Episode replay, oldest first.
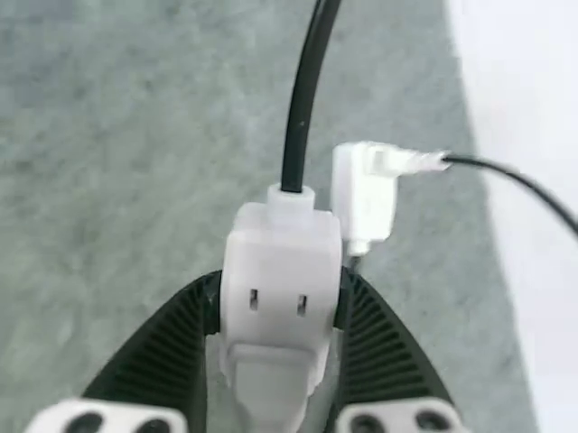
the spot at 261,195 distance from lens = 195 mm
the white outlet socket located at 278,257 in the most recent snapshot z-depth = 115 mm
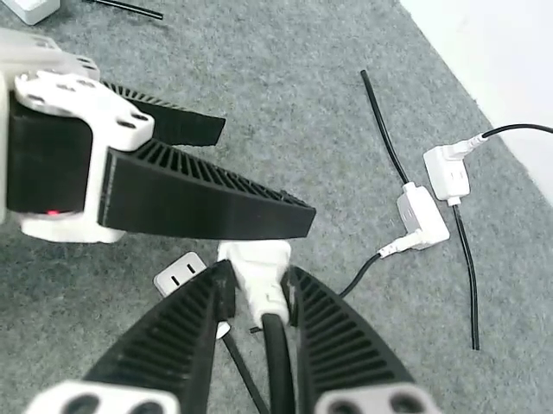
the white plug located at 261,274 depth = 126 mm
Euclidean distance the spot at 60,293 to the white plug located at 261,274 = 175 mm
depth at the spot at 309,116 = 353 mm
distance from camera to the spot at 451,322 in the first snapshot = 282 mm
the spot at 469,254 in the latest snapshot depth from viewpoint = 362 mm
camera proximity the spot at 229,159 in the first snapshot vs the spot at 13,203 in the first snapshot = The spot at 13,203 in the first snapshot
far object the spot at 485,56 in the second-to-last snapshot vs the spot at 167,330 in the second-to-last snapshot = The spot at 485,56 in the second-to-last snapshot
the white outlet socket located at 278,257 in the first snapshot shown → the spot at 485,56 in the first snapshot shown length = 217 mm
